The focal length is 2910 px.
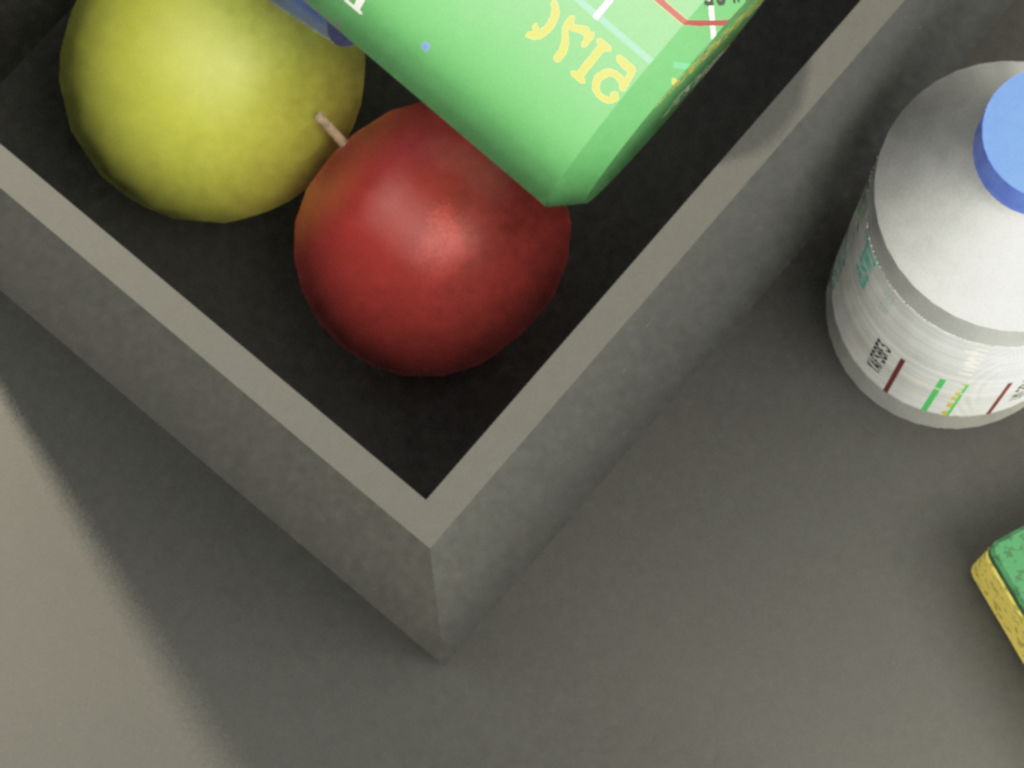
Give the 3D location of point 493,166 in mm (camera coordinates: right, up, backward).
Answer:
(-4, 52, -703)

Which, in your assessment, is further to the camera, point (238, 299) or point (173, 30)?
point (238, 299)

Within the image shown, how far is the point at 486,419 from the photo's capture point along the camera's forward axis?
0.762 meters

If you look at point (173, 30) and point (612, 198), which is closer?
point (173, 30)

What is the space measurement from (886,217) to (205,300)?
195 mm

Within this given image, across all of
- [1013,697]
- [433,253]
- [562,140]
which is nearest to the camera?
[562,140]

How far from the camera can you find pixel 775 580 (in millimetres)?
756

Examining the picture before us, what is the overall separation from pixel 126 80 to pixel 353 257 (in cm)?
7.1

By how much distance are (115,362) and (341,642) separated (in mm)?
96

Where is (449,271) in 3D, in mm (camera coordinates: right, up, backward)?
(-15, 27, -697)

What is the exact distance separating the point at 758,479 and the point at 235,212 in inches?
6.02

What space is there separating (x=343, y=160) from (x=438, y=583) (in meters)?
0.129

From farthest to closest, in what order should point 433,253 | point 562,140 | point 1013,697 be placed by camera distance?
point 1013,697
point 433,253
point 562,140

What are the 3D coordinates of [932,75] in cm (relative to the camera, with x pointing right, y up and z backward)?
(10.9, 8.0, -75.2)

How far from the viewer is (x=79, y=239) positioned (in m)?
0.599

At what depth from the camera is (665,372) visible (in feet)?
2.337

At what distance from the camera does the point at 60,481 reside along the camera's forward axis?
0.761 meters

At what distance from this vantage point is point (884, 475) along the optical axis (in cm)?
76.2

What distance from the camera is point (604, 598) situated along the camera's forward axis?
29.70 inches

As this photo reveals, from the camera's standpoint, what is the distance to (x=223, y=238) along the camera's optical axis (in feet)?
2.537

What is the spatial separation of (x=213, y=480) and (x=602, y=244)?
0.120 m

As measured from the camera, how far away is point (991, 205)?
0.646 m

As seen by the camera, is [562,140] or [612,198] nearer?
[562,140]
